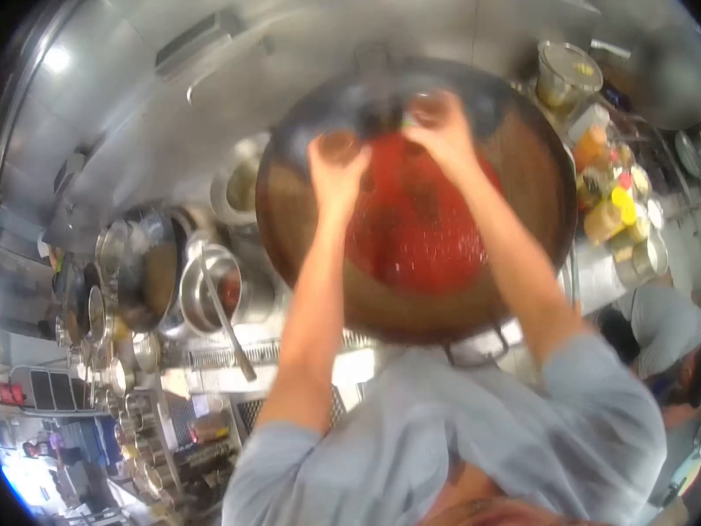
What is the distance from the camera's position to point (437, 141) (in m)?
0.324

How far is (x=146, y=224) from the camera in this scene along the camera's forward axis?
2.614ft

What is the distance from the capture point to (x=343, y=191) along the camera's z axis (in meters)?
0.369

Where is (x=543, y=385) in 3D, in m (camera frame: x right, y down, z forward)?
(0.188, 0.121, 0.192)

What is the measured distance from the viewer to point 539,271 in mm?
283

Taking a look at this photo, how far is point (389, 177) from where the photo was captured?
0.602 m

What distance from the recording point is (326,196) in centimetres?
37.5

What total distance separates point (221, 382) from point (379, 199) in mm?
758

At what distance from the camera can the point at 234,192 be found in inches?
33.74

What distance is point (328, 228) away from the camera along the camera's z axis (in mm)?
370

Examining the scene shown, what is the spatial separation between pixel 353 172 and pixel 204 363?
0.889 m

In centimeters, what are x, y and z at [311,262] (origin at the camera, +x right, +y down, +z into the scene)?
(-5.4, -0.1, 37.1)

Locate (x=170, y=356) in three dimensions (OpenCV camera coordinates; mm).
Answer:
(-747, 381, 876)

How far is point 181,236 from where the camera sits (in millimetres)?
798
